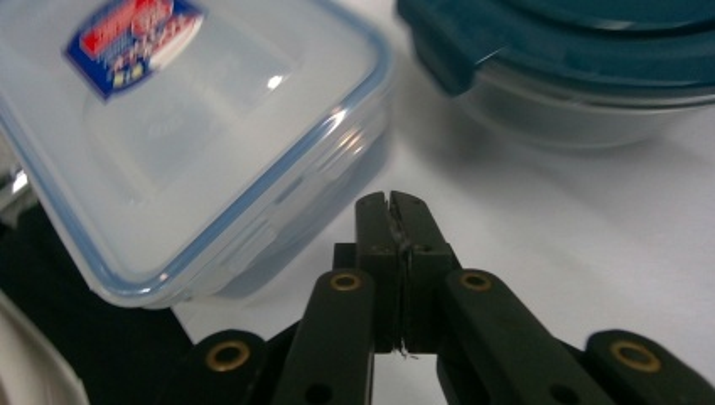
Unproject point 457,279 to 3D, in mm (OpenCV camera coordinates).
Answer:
(21, 16, 75)

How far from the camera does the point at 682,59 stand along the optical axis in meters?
0.102

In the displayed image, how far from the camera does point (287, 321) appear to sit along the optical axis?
164 millimetres

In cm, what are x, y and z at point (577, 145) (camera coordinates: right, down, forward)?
(9.7, -2.5, 15.9)

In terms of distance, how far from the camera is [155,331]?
0.178 meters

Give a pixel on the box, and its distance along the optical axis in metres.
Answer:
(169,127), 0.124 metres

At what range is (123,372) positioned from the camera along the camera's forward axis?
0.573 feet

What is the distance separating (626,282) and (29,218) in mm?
302

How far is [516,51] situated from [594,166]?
0.080 metres

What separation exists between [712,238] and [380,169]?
0.138 metres

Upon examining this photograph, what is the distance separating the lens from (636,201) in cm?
15.4

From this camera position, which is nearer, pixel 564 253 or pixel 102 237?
pixel 102 237

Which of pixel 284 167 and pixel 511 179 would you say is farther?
pixel 511 179

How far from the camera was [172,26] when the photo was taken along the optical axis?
0.140m

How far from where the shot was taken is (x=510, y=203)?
163mm

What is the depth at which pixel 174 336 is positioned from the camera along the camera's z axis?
0.575 feet

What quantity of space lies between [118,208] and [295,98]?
0.067 meters

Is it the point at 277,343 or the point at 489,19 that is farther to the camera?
the point at 489,19
